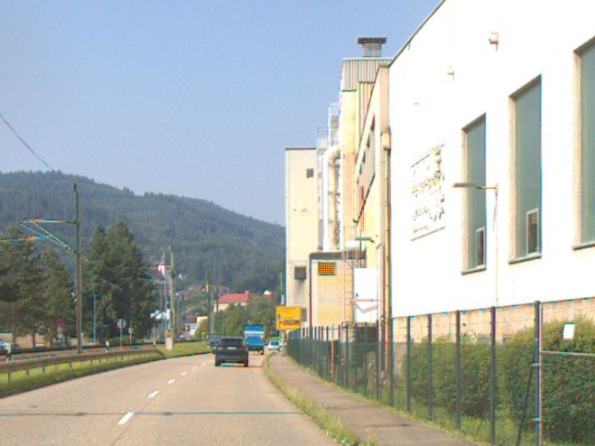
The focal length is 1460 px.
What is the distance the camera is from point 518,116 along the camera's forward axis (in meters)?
37.0

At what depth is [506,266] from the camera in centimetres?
3714

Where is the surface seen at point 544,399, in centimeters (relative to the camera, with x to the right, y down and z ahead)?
(285, 195, 1692)

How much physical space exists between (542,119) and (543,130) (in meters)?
0.22

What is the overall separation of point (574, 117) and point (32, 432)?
14.2m

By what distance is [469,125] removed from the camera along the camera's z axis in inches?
1648

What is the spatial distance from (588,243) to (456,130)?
13.7m

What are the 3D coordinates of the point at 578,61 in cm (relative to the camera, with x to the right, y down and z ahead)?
(593, -322, 3156)

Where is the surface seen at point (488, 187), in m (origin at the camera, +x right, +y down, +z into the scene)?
(4.90, -0.85, 38.14)

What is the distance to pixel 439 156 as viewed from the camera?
45.5 meters

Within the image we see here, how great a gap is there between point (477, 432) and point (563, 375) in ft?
6.97

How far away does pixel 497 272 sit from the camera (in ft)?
125

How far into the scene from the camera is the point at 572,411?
1960 centimetres

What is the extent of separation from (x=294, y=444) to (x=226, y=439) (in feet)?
4.51

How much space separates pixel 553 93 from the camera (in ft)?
108

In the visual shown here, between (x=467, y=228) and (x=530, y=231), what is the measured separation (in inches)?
269

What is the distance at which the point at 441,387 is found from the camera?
2607 centimetres

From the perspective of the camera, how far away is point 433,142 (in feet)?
153
